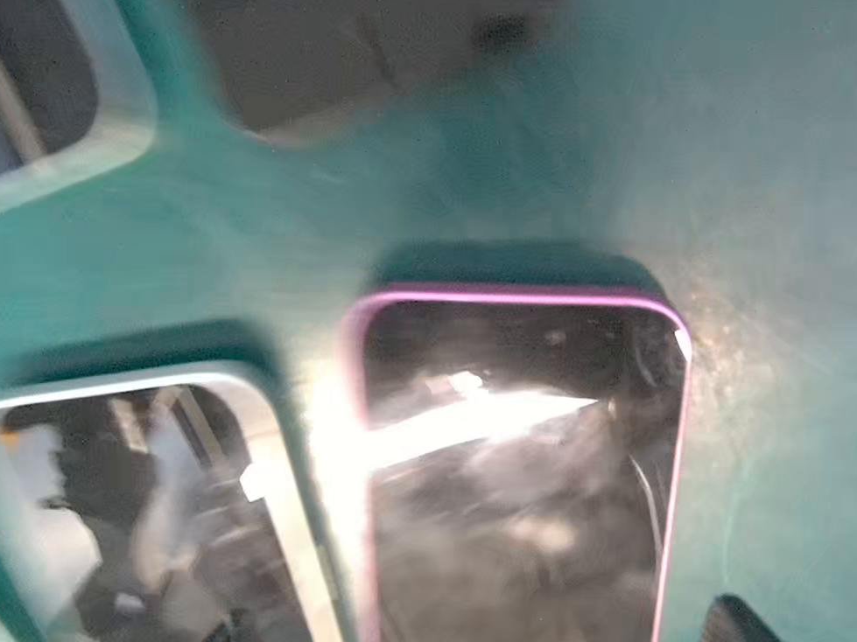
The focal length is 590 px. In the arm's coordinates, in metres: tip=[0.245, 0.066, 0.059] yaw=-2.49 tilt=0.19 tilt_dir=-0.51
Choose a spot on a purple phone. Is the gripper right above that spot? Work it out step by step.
Purple phone: pixel (523, 394)
Spot straight below the gripper: (480, 460)
Gap right in the image ≈ 0.010 m
Gap up in the image ≈ 0.018 m
Image right, in the arm's axes = (cos(yaw), sin(yaw)) = (cos(-2.49), sin(-2.49)) = (-0.795, -0.606)
Image up, in the arm's axes = (-sin(yaw), cos(yaw)) = (0.606, -0.795)
Move = gap right · image right + gap up · image up = 0.010 · (-0.795, -0.606) + 0.018 · (0.606, -0.795) = (0.003, -0.020) m
Target = tip + move = (0.245, 0.066) + (0.003, -0.020) = (0.248, 0.046) m
Length of the move = √(0.003² + (-0.020)²) = 0.02022 m
Lined up (within 0.02 m)? 0.02022 ≥ 0.02, so no
